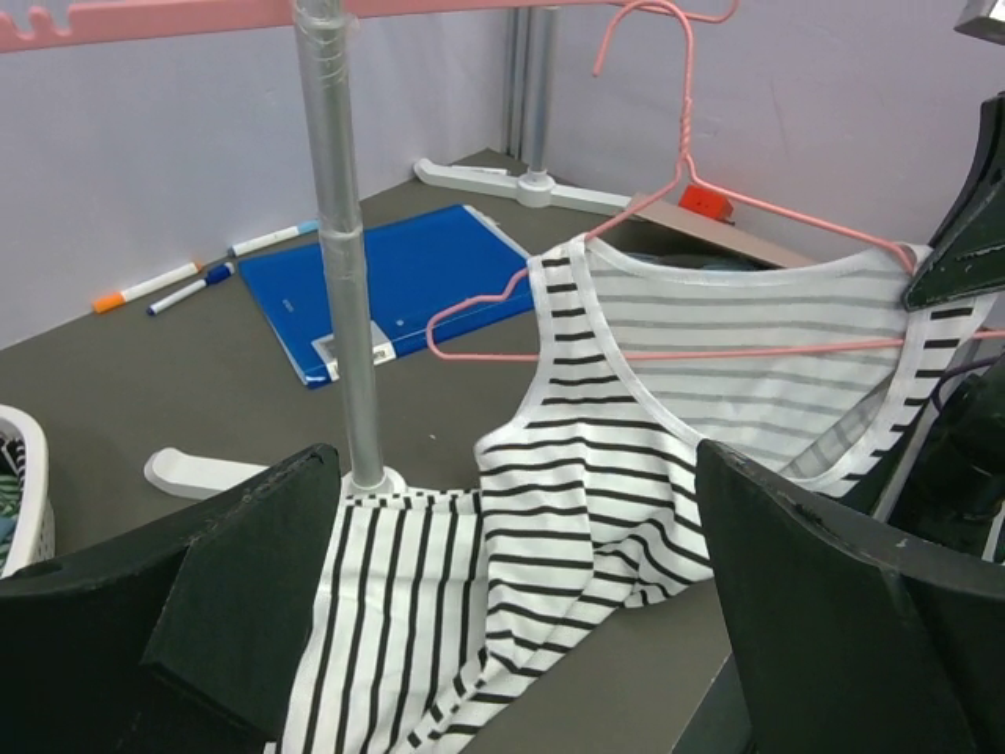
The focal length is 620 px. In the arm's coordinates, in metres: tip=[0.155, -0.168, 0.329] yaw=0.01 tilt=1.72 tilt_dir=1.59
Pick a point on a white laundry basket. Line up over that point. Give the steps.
White laundry basket: at (33, 542)
Where the gripper would land: below the picture
Gap right in the picture ≈ -0.291 m
Gap up in the picture ≈ 0.113 m
Picture right, in the arm's axes = (cos(yaw), sin(yaw)) = (cos(0.01), sin(0.01)) = (1.000, 0.010)
Picture up, in the arm's axes = (-sin(yaw), cos(yaw)) = (-0.010, 1.000)
Move = gap right × picture right + gap up × picture up = -0.291 × (1.000, 0.010) + 0.113 × (-0.010, 1.000) = (-0.292, 0.110) m
Goal = tip + move = (0.155, -0.168) + (-0.292, 0.110) = (-0.137, -0.058) m
Distance to move = √((-0.292)² + 0.110²) = 0.312 m
Lined up before moving (within 0.02 m)? 0.312 ≥ 0.02, so no
